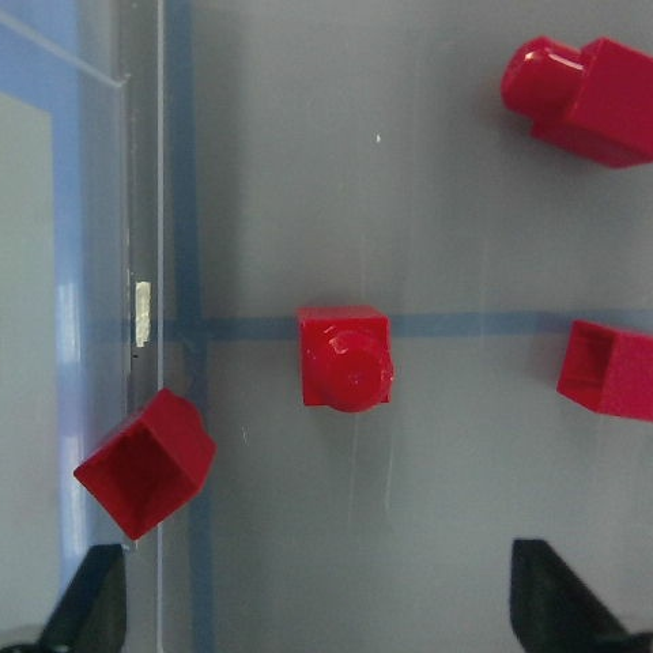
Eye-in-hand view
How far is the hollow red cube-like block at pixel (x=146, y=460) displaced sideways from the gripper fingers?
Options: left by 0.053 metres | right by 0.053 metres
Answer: left by 0.053 metres
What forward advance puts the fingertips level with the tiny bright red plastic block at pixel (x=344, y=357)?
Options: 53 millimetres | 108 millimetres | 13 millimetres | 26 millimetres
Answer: 53 millimetres
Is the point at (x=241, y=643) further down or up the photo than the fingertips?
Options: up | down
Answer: down
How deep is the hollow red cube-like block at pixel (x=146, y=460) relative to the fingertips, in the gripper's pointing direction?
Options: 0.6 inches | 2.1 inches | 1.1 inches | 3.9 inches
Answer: 2.1 inches
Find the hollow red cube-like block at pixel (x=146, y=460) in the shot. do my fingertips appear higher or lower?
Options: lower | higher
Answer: lower
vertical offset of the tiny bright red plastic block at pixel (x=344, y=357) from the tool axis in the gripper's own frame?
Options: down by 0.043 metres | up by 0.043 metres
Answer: up by 0.043 metres
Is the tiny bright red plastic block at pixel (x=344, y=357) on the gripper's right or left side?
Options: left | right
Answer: right
